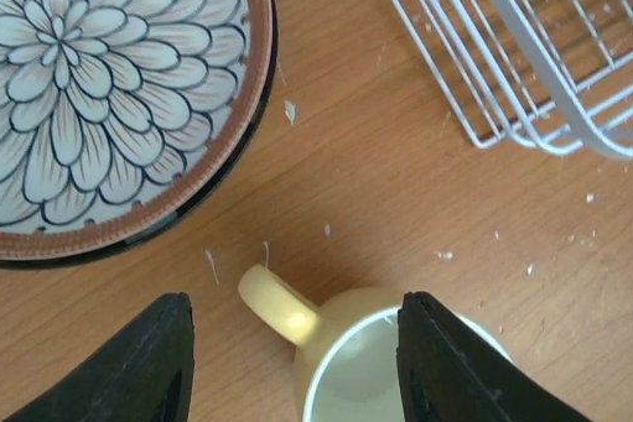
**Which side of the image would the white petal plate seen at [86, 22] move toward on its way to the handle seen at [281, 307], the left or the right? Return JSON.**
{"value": "right"}

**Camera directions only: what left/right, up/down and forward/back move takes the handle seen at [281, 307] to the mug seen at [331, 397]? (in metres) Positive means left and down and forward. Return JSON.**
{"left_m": -0.025, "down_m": 0.075, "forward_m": 0.080}

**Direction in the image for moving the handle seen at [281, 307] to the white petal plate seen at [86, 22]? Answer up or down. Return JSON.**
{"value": "up"}

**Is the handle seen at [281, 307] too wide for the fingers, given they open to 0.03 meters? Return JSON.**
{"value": false}

